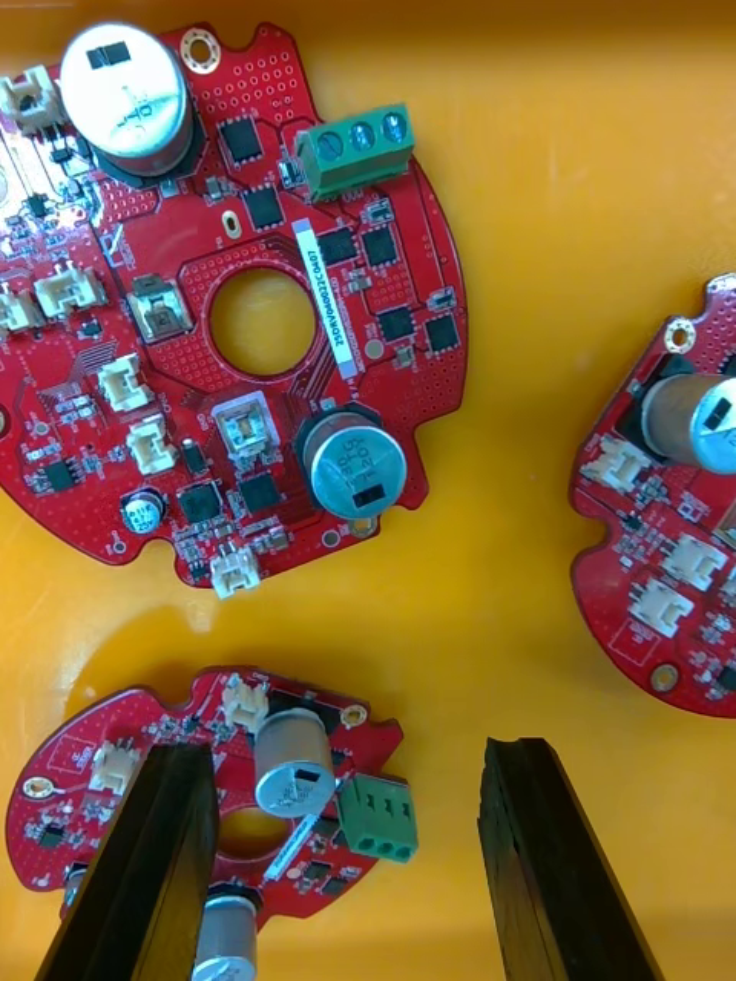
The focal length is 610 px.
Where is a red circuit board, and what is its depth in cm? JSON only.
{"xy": [49, 393], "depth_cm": 10.1}
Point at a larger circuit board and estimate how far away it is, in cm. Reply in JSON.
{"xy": [115, 403], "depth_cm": 9.6}
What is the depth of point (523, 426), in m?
0.12
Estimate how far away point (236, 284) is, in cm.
10.7
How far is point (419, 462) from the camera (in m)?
0.12
